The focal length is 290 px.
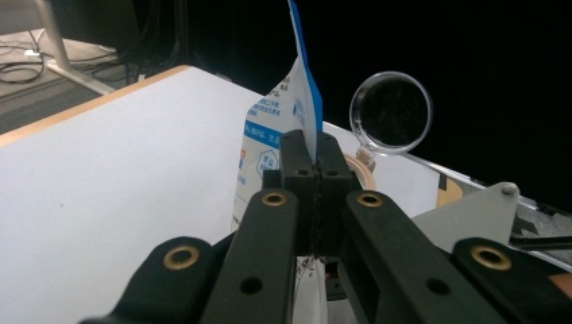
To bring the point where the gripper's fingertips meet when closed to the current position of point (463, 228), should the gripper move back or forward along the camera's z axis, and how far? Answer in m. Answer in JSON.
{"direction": "forward", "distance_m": 0.031}

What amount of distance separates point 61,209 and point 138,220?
0.078 m

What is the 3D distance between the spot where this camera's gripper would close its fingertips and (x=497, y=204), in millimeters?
102

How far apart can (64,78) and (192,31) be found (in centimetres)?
79.1

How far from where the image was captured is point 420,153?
1489 mm

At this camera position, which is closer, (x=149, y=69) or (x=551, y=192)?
(x=551, y=192)

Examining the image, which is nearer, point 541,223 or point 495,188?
point 495,188

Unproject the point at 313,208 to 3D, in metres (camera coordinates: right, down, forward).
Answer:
(0.008, 0.014, 0.089)

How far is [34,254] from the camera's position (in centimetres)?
26.3

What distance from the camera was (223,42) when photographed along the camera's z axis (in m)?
1.519

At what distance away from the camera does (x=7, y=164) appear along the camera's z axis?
33.1 centimetres

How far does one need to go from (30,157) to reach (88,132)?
0.070 metres

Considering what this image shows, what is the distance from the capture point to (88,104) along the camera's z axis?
17.70 inches

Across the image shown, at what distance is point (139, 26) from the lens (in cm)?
162.4

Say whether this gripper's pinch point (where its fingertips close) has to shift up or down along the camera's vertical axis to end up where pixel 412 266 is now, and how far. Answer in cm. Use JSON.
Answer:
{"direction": "down", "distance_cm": 1.8}

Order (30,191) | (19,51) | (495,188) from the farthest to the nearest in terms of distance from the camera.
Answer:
(19,51) > (30,191) > (495,188)

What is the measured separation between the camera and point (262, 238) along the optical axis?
6.3 cm

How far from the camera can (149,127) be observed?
425mm

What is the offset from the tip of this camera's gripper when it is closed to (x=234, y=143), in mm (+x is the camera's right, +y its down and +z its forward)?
(-87, -29, 323)

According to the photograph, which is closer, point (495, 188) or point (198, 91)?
point (495, 188)

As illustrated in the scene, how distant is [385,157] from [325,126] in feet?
0.379

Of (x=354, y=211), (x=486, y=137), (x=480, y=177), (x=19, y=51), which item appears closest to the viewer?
(x=354, y=211)

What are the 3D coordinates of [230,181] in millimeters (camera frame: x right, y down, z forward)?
(-72, 25, 377)

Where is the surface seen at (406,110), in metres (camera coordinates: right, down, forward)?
(0.115, -0.050, 0.278)

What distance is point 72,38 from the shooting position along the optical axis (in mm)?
1718

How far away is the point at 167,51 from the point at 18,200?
157.9 centimetres

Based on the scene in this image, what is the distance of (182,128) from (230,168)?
107mm
